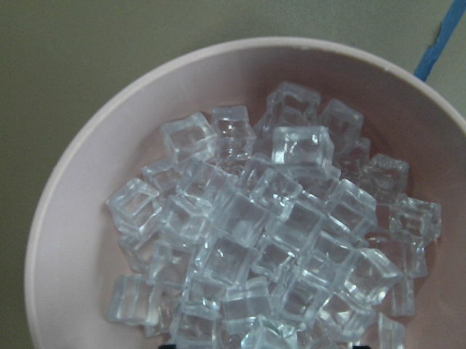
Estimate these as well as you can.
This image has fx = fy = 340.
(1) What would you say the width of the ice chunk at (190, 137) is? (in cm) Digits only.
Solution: 2.7
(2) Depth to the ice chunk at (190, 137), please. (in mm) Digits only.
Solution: 178
